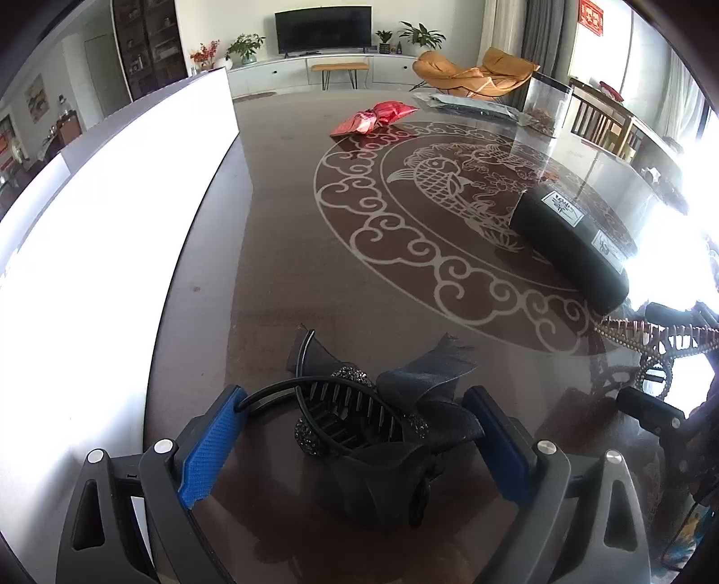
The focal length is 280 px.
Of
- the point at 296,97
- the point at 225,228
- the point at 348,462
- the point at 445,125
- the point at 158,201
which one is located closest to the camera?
the point at 348,462

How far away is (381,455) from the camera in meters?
0.09

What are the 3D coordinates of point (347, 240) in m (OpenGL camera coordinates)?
(-0.003, 0.046, -0.174)

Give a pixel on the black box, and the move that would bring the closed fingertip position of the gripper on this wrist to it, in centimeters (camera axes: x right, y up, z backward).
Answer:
(571, 243), offset (15.0, 8.2, -1.1)

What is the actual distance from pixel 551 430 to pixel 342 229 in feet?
0.58

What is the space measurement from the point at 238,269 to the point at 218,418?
0.10m

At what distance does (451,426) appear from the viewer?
0.297 feet

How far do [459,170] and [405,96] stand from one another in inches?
11.58

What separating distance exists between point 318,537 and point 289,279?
13.6 cm

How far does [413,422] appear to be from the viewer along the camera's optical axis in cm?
9.5

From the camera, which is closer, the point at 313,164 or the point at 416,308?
the point at 416,308

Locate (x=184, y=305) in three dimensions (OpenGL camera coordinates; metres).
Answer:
(-0.104, 0.004, -0.149)

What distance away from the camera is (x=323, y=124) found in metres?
0.29

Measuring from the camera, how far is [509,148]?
27.7 cm

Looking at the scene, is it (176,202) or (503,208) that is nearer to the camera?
(176,202)

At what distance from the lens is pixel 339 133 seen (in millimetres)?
263

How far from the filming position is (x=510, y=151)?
0.27m

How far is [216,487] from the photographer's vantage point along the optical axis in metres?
0.10
